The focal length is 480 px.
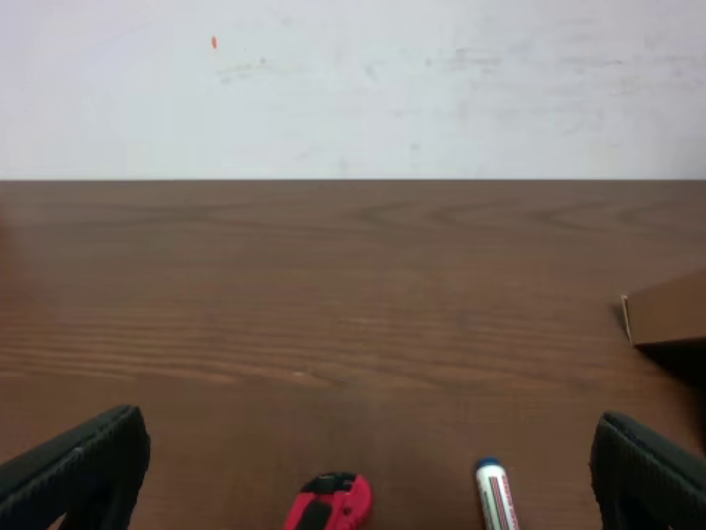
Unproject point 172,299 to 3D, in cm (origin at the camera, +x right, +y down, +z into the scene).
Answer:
(-15.4, 3.0, 41.3)

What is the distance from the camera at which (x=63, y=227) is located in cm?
53.1

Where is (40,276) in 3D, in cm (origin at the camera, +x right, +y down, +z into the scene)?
(-29.3, 1.0, 45.2)

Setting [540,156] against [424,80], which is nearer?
[424,80]

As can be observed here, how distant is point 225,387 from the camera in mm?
326

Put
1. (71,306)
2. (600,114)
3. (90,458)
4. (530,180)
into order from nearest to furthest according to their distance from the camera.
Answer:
(90,458) → (71,306) → (600,114) → (530,180)

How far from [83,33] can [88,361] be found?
39.1 centimetres

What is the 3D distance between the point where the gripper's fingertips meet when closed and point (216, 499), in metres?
0.20

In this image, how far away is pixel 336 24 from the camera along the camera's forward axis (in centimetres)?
50.6

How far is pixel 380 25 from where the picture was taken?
503mm

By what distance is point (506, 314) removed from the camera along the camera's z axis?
14.89 inches

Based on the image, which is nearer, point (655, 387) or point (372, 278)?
point (655, 387)

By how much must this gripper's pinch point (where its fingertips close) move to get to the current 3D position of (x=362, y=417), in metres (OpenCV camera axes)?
(0.005, 0.062, 0.205)

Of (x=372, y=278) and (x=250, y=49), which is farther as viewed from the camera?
(x=250, y=49)

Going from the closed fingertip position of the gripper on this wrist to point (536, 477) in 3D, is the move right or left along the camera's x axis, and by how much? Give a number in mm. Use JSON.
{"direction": "right", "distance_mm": 100}

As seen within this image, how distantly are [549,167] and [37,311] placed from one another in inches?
21.65

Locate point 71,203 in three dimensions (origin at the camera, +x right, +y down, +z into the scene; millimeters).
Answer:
(-339, -74, 582)

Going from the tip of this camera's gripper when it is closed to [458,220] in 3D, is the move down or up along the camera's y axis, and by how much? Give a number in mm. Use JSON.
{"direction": "up", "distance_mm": 82}

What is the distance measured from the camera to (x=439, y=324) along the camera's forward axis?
371 mm

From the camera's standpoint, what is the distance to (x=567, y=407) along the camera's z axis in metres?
0.30

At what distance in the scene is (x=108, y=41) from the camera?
1.765 ft

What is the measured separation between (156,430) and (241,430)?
0.176 ft

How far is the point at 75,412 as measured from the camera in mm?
312

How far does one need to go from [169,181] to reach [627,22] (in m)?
0.56

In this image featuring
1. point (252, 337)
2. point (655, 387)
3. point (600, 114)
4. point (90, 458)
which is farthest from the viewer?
point (600, 114)

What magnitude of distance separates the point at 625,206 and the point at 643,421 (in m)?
0.31

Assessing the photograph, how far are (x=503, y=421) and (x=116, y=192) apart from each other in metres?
0.54
